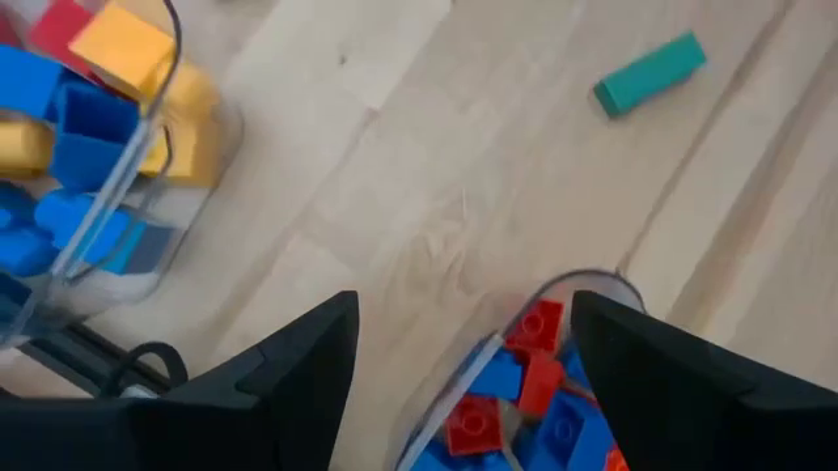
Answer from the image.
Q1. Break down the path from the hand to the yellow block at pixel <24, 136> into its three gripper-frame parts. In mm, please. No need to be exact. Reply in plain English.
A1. Should be 226 mm to the left, 30 mm up and 136 mm forward.

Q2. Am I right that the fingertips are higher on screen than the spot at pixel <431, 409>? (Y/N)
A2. Y.

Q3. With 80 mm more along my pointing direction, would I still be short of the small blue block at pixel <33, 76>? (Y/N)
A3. Y.

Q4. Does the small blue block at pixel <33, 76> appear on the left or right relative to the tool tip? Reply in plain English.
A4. Looks like left.

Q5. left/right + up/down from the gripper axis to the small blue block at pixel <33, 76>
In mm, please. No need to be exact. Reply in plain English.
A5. To line the gripper up with the small blue block at pixel <33, 76> in its own frame, it should move 219 mm to the left and 61 mm up.

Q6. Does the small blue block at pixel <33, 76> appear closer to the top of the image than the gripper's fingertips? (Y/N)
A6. Y.

